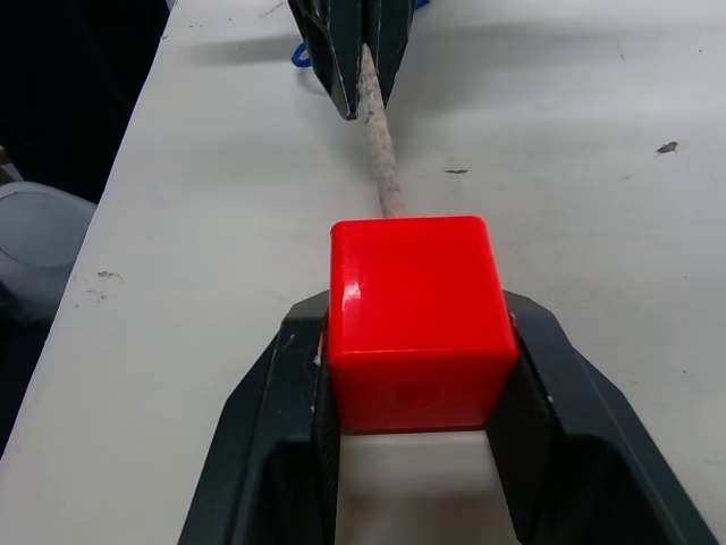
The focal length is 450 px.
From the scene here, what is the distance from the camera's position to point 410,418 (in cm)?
7.8

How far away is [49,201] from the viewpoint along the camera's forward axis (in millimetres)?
288

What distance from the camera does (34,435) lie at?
0.09 meters

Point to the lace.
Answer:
(300, 51)

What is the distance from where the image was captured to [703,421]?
0.259 feet

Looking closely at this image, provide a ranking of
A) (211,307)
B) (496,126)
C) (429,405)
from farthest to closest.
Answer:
(496,126) → (211,307) → (429,405)

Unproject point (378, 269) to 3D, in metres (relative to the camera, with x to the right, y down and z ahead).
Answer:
(0.003, 0.000, 0.074)

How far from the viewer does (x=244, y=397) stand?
0.06 m

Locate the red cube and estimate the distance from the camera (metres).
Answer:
(419, 323), 0.068 metres

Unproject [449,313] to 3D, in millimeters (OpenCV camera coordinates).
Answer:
(13, 7, 68)

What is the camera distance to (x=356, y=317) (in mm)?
69

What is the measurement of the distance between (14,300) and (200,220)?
0.821 ft

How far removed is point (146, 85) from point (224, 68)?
0.03m

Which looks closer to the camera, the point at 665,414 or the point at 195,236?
the point at 665,414

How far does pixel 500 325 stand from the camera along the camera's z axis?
67 mm

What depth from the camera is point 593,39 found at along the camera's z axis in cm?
15.0

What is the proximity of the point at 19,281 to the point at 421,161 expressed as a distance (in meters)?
0.28

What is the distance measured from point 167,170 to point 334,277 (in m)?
0.08

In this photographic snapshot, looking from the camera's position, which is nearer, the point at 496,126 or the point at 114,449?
the point at 114,449
